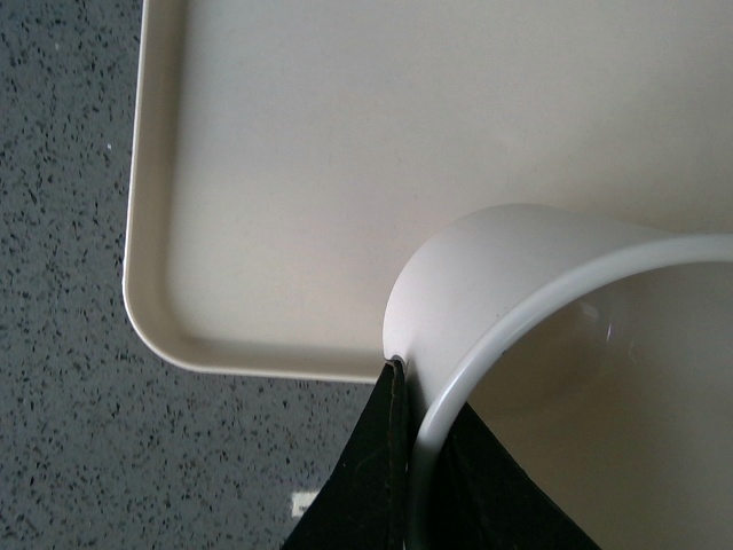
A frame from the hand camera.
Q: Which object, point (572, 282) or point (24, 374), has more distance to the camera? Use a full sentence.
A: Given point (572, 282) and point (24, 374), the farther one from the lens is point (24, 374).
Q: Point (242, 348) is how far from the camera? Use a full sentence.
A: The camera sees point (242, 348) at a depth of 19.0 cm.
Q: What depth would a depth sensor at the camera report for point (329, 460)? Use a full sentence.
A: The camera's distance to point (329, 460) comes out to 20.2 cm.
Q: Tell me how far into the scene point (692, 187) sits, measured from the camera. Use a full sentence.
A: The photo places point (692, 187) at a depth of 21.3 cm.
